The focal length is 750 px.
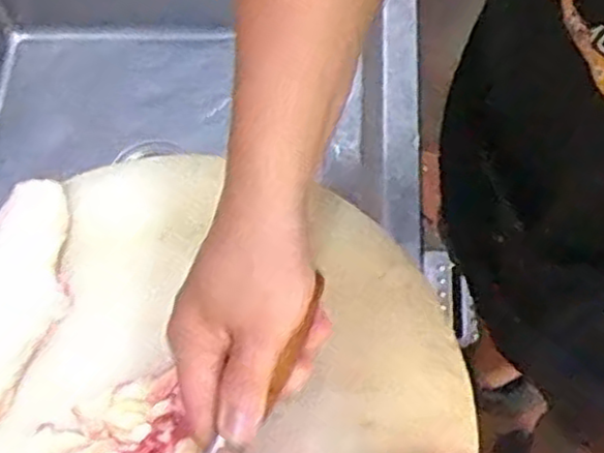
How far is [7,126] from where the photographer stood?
944 millimetres

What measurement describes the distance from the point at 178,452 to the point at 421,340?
0.547 ft

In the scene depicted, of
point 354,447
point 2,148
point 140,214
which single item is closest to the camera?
point 354,447

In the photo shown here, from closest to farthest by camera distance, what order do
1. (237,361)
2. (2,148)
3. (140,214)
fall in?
1. (237,361)
2. (140,214)
3. (2,148)

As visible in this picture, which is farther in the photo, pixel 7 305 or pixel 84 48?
pixel 84 48

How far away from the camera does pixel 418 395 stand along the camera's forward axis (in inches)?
18.25

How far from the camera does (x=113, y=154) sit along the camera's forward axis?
934mm

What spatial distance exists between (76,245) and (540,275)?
1.048ft

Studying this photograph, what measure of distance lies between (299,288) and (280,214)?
0.126ft

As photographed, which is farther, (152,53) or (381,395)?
(152,53)

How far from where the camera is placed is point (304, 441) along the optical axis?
1.506ft

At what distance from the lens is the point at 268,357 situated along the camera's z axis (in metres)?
0.371

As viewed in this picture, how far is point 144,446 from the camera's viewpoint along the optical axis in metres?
0.447

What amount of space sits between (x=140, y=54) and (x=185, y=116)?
0.110 meters

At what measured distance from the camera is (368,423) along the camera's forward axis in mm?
461

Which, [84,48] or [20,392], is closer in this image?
[20,392]

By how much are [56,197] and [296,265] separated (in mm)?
226

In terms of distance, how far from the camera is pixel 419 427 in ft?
1.498

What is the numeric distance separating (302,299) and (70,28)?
77.2 cm

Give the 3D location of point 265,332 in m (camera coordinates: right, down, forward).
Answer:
(-0.018, 0.053, 0.372)

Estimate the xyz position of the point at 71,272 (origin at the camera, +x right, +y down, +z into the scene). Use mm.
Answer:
(-156, 31, 511)

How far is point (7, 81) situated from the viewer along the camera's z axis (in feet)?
3.204

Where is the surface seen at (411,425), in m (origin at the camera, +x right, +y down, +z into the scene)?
(0.067, 0.123, 0.458)
